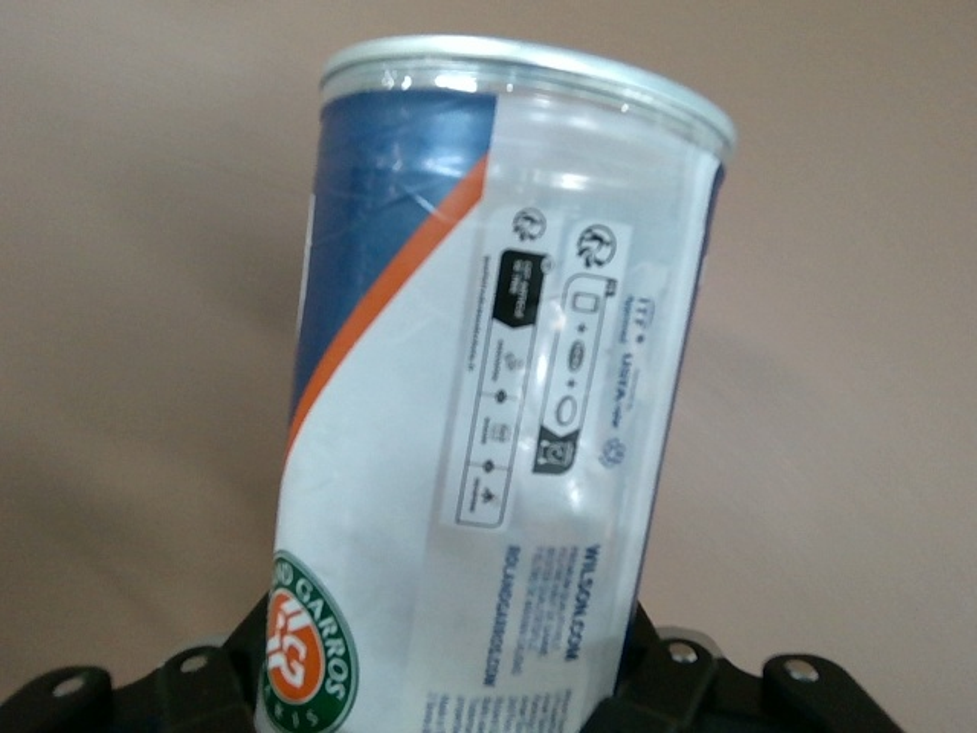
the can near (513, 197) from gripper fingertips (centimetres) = 12
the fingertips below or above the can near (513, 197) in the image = below
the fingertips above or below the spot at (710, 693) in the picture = above
